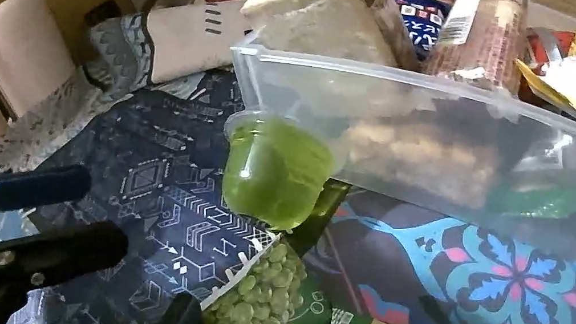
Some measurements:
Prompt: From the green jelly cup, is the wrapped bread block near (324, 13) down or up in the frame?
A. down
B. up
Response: B.

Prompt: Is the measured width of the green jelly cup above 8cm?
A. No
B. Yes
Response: A.

